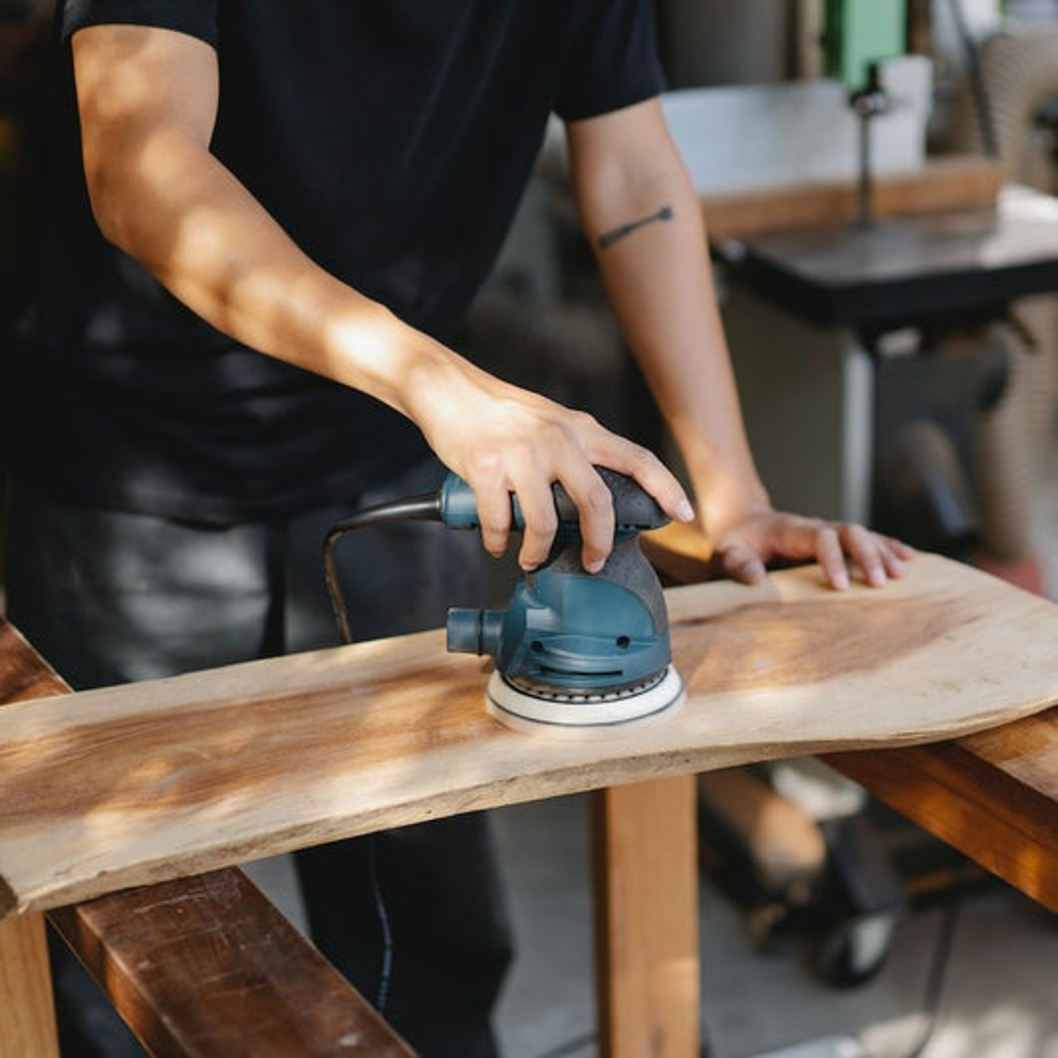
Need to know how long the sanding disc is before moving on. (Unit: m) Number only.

0.12

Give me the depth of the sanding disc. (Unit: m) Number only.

1.61

